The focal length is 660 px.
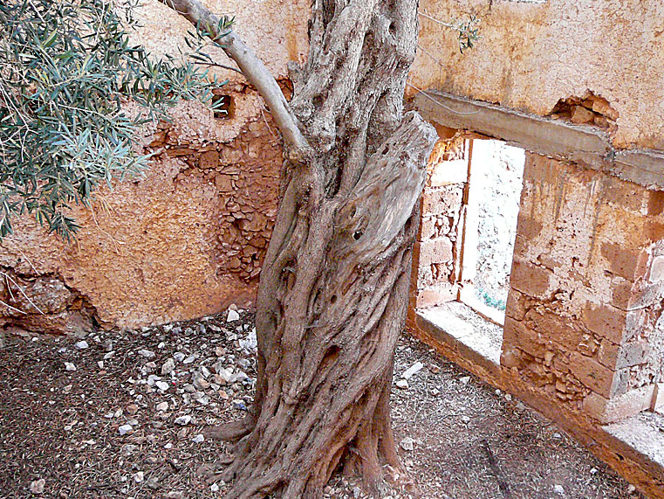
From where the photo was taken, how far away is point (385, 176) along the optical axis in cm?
335

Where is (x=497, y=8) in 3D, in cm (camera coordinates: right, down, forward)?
(117, -169, 466)

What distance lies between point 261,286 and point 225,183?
237 centimetres

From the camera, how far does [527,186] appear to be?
4694 mm

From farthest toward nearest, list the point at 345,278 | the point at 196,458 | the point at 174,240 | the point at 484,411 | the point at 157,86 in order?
the point at 174,240
the point at 484,411
the point at 196,458
the point at 345,278
the point at 157,86

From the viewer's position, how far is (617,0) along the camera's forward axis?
12.7 ft

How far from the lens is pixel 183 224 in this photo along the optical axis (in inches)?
228

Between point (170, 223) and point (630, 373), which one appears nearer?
point (630, 373)

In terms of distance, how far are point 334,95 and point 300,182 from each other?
485 mm

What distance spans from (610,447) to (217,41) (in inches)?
137

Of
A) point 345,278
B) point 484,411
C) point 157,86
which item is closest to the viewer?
point 157,86

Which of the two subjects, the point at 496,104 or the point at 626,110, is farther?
the point at 496,104

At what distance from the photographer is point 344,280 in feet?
11.2

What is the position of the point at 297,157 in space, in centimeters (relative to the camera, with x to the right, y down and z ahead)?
(-18, -47, 341)

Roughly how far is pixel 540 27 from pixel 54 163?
10.7ft

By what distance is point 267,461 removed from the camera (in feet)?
12.3

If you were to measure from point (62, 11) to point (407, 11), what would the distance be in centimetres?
176

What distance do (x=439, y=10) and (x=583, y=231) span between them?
2114 mm

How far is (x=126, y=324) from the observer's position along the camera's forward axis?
18.8 ft

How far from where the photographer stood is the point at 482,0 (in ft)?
15.6

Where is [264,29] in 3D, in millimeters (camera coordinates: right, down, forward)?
(-572, -1873, 5640)

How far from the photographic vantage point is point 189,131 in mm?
5625

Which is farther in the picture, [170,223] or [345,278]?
[170,223]
